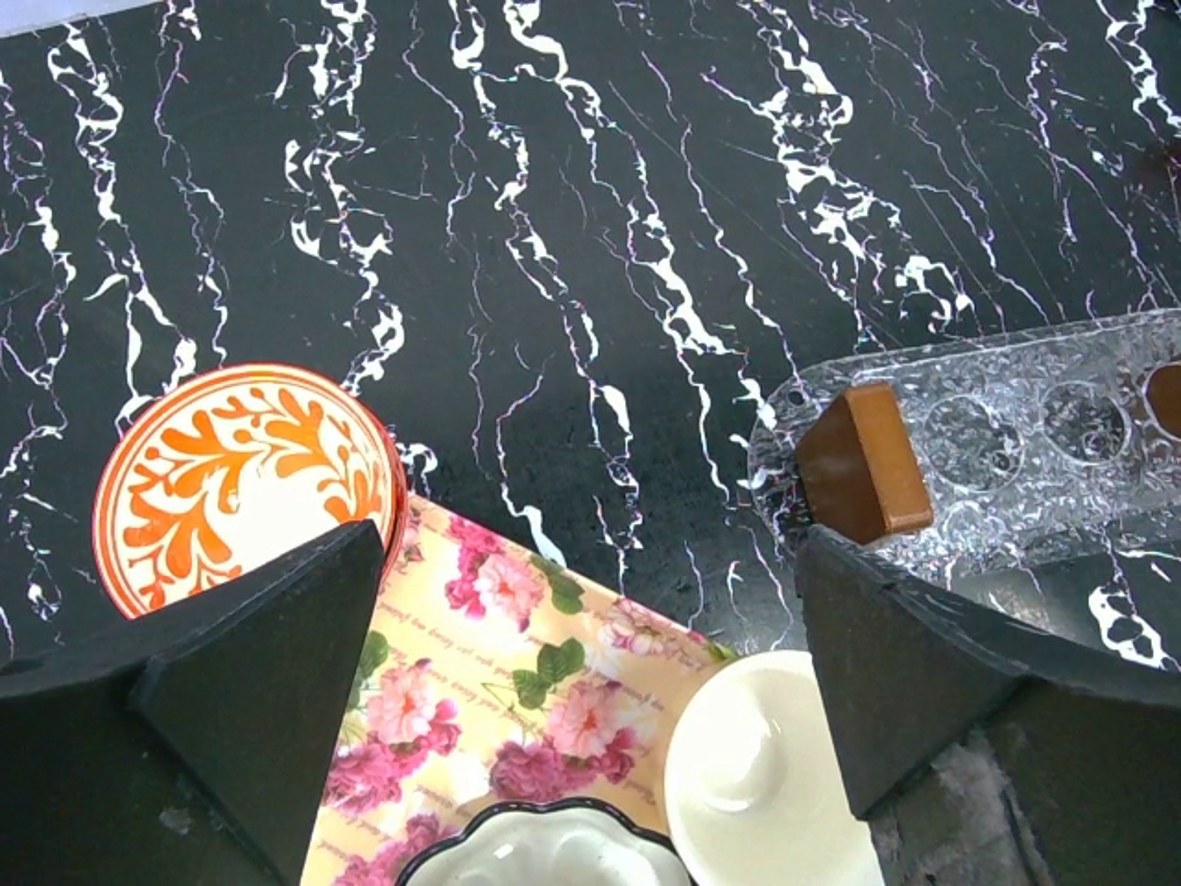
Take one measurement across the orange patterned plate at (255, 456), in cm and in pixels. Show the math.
Physical size ≈ 11.4 cm
Edge pixels: (94, 514), (390, 440)
Size in the image = √((390 - 94)² + (514 - 440)²) = 305 px
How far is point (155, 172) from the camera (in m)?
0.403
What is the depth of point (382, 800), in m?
0.308
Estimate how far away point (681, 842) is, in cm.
21.6
